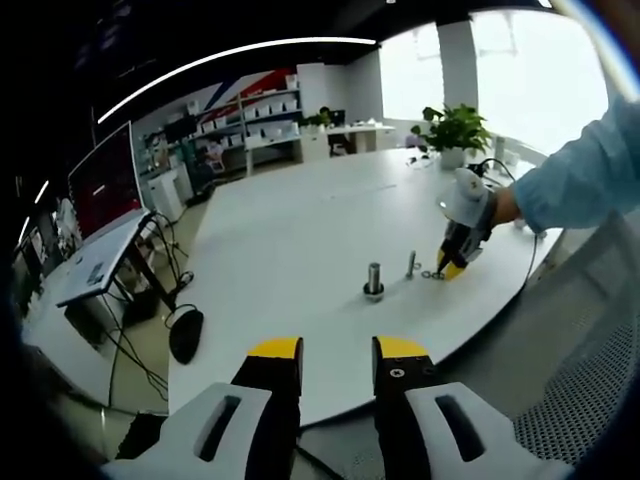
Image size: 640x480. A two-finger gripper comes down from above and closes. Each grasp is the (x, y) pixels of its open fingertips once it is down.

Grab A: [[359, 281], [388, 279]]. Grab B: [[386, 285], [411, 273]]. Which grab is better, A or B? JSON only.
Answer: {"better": "A", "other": "misses"}

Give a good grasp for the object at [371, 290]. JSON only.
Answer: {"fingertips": [[363, 279], [384, 280]]}

